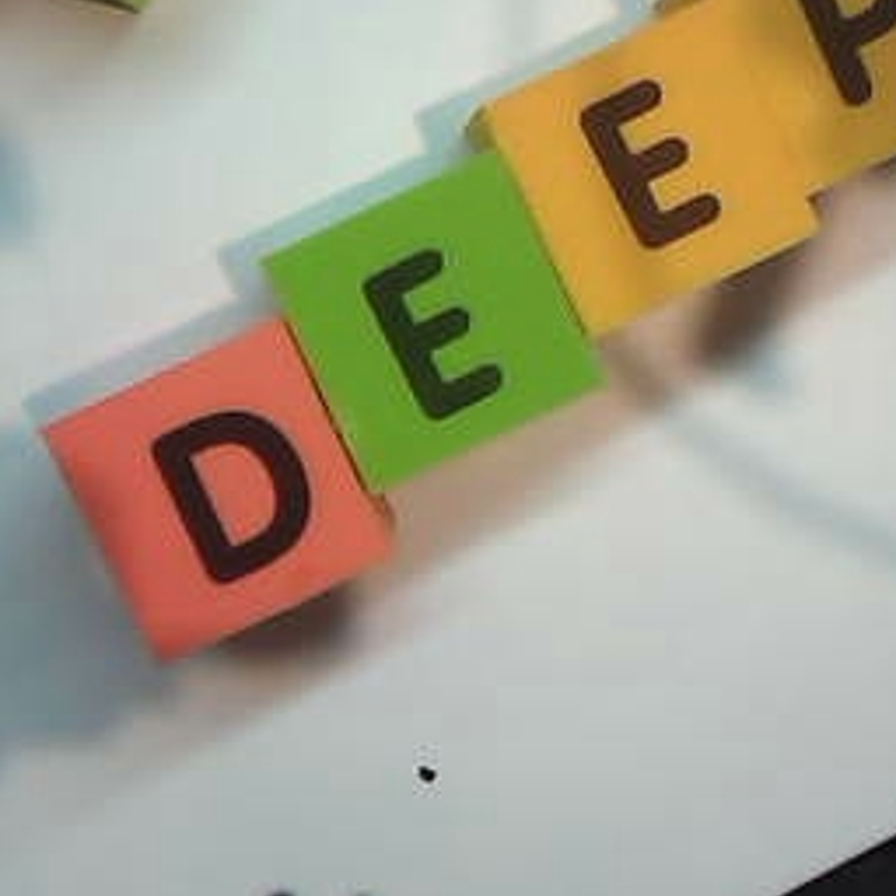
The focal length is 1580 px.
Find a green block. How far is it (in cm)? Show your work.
Position in the image: (428, 306)
Opposite edges: (377, 203), (489, 437)
Size in the image = sqrt((489 - 377)^2 + (437 - 203)^2) = 259 px
True size ≈ 4.9 cm
Depth = focal length * true size / size in the image = 1580 * 4.9 / 259 = 29.9 cm
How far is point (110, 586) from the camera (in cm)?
34.9
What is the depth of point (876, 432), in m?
0.358
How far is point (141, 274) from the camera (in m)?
0.347
